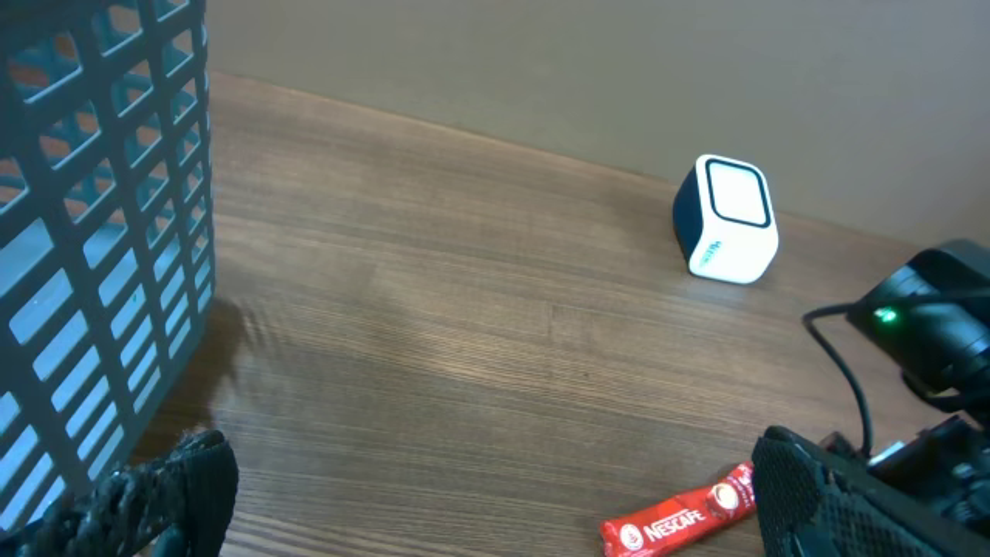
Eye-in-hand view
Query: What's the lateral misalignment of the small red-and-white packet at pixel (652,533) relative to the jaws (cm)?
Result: right 10.0
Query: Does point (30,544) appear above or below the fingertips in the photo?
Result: below
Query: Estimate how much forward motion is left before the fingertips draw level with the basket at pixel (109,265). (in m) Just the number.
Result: 0.109
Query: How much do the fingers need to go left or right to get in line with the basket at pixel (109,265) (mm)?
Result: left 154
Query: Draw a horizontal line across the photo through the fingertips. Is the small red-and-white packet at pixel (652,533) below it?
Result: yes
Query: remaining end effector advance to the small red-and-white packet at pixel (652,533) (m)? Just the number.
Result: 0.146
